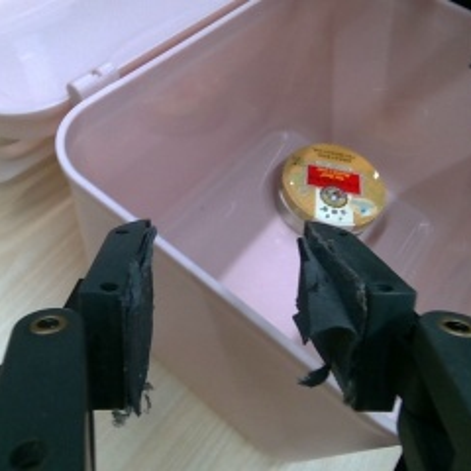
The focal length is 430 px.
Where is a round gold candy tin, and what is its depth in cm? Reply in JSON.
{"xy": [332, 191], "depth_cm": 27.8}
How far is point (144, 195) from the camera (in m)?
0.235
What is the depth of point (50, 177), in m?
0.291
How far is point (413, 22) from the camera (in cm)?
23.6
